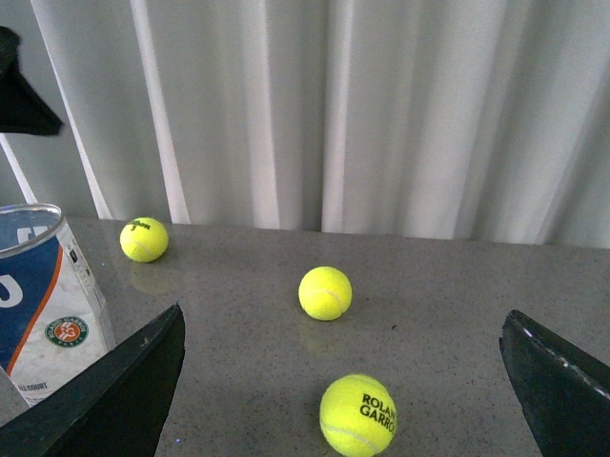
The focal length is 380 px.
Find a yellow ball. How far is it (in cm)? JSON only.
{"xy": [356, 408], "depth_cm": 30.3}
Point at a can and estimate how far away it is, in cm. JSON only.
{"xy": [55, 330], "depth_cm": 26.8}
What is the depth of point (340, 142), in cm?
58.3
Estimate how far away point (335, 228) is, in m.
0.69
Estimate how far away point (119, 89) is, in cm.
60.0
